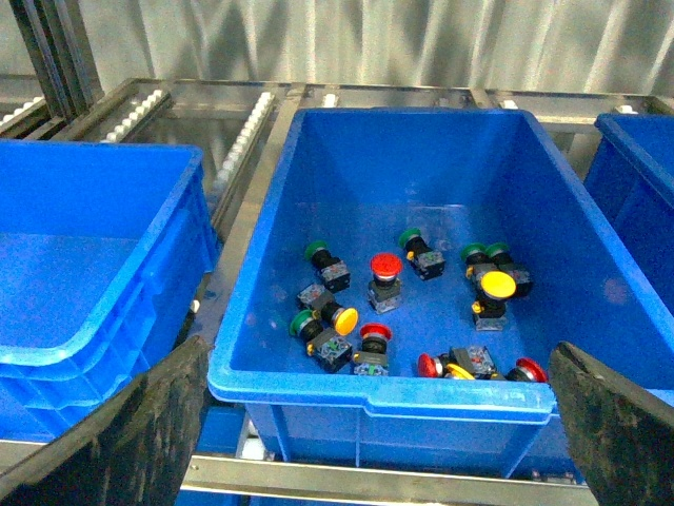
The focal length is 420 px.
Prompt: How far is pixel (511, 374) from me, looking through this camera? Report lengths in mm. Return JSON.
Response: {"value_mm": 452}

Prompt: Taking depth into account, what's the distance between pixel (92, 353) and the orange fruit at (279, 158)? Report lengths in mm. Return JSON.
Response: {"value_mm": null}

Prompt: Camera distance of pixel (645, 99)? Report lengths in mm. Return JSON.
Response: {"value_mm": 989}

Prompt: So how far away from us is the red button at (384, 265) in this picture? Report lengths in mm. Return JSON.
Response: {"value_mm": 518}

